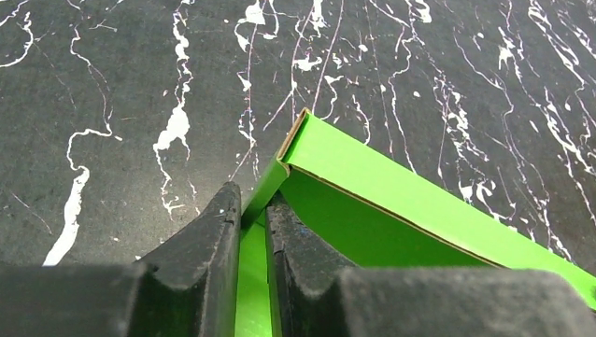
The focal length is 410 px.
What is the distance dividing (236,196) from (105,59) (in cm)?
12.0

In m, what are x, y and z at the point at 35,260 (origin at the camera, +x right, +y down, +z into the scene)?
(-0.099, 0.035, 0.144)

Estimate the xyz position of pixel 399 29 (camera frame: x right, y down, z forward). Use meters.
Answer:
(0.077, -0.108, 0.316)

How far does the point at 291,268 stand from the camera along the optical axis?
0.259ft

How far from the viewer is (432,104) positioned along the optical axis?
28.2cm

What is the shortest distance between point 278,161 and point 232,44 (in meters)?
0.149

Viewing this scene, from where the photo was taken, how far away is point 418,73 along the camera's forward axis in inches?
11.64

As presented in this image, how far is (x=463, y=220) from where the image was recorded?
0.416 ft

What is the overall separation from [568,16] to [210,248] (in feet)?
1.665

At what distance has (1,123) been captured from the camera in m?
0.162

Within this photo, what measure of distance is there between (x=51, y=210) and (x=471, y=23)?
1.168 feet

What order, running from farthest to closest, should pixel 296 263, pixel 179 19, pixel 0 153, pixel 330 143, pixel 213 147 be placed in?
pixel 179 19, pixel 213 147, pixel 0 153, pixel 330 143, pixel 296 263

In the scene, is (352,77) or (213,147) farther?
(352,77)

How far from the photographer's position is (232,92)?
22.0 centimetres

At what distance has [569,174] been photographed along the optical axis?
11.87 inches

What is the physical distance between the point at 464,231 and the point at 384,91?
16.2 centimetres

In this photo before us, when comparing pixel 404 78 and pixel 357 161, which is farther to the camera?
pixel 404 78

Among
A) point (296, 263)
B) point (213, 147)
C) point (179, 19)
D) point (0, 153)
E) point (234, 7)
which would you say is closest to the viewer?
point (296, 263)

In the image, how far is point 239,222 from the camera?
129 millimetres

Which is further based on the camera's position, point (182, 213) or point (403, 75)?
point (403, 75)

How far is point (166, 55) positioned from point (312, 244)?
0.164 m

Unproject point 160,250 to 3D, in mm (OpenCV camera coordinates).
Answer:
(-31, 18, 88)

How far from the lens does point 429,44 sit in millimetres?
320
